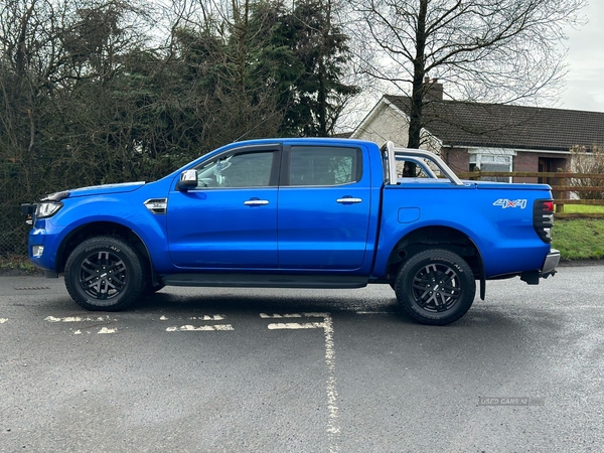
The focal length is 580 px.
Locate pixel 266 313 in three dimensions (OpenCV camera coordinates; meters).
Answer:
(-0.40, 0.97, 6.50)

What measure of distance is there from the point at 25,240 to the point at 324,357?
7685 millimetres

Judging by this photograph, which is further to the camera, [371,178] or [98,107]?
[98,107]

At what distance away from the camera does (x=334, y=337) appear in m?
5.50

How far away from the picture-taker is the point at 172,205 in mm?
6133

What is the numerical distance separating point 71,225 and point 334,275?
113 inches

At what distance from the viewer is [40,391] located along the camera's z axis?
407cm

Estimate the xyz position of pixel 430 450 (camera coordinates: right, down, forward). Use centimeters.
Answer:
(72, 125, 325)

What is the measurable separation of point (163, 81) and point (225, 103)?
184 cm

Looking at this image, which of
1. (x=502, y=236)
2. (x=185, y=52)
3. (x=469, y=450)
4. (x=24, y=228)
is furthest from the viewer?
(x=185, y=52)

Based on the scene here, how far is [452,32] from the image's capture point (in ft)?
47.5

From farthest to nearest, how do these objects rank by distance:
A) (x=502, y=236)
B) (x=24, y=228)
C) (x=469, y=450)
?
1. (x=24, y=228)
2. (x=502, y=236)
3. (x=469, y=450)

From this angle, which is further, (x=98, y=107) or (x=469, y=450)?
(x=98, y=107)

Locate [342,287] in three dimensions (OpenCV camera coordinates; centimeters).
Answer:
(42, 62, 594)

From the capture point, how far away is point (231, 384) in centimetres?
425

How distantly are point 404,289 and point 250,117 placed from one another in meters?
6.71

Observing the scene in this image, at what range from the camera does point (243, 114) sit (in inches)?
455

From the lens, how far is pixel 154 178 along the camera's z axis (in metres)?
11.5

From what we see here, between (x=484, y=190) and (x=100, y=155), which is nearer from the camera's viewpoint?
(x=484, y=190)

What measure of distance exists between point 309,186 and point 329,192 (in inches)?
9.1

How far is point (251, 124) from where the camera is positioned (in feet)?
38.0

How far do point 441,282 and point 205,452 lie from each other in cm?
344

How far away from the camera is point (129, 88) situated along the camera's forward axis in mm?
11688
